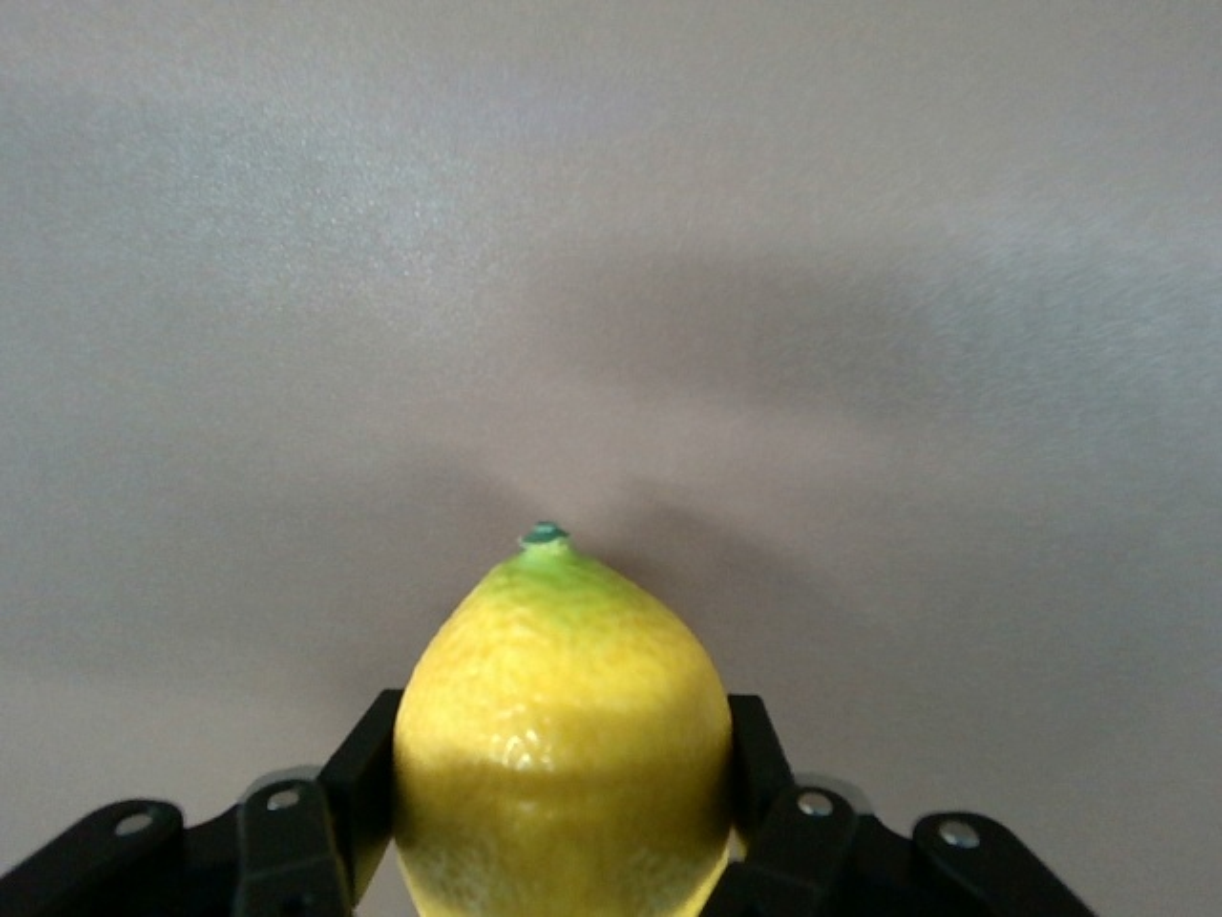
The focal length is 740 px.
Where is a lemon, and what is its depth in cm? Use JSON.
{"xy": [562, 726], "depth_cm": 11.4}
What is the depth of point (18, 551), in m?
0.191
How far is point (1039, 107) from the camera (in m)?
0.154
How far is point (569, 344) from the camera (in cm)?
17.2
